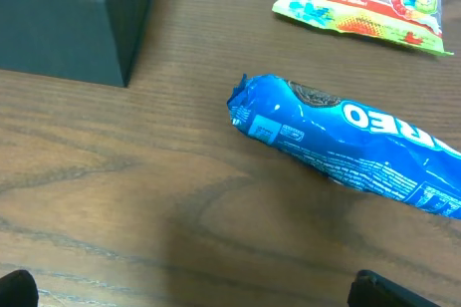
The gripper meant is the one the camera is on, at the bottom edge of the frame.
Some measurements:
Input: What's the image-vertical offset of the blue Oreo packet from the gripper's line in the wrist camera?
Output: up 7 mm
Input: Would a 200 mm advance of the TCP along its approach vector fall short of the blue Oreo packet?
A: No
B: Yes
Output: A
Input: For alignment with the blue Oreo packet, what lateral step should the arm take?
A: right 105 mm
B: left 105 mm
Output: A
